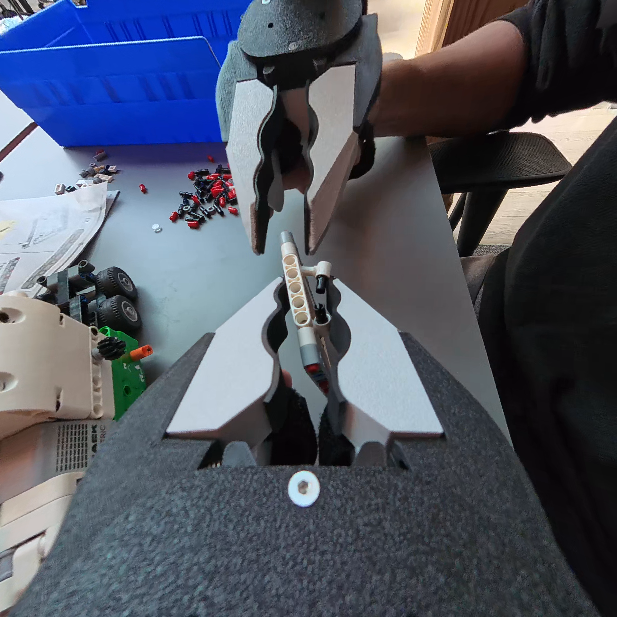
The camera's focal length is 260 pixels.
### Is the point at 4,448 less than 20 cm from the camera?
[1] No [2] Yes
2

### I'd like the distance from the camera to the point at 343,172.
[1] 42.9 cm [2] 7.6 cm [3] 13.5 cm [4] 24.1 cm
3

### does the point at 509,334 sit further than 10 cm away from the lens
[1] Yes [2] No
1

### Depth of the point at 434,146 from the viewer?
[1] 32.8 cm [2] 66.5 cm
1

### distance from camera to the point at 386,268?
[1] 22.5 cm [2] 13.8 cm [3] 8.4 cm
1

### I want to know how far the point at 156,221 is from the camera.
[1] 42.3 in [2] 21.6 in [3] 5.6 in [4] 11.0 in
4

